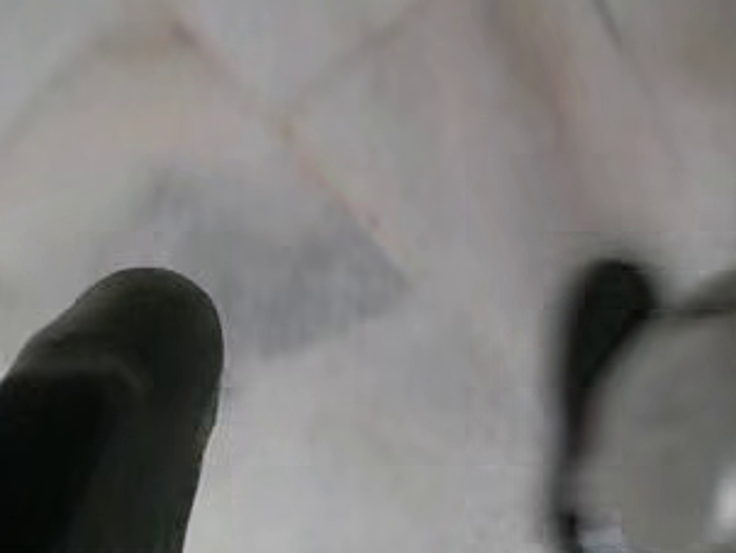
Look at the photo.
Can you tell how much farther the camera is from pixel (135, 218) than from pixel (62, 551)? -> 57.0 centimetres
Where along the depth axis is pixel (422, 218), counting from the camera? -> 60.8 centimetres
Give the depth of pixel (605, 222) relative to the camera. -> 59.2 centimetres
What's the depth of pixel (452, 410) in this frame? -> 61.6 centimetres
distance camera pixel (695, 266) -> 58.6 centimetres
What is the depth value of pixel (554, 247)? -> 59.8 centimetres
Find the distance between pixel (135, 218) and pixel (422, 218). -> 18.0 centimetres
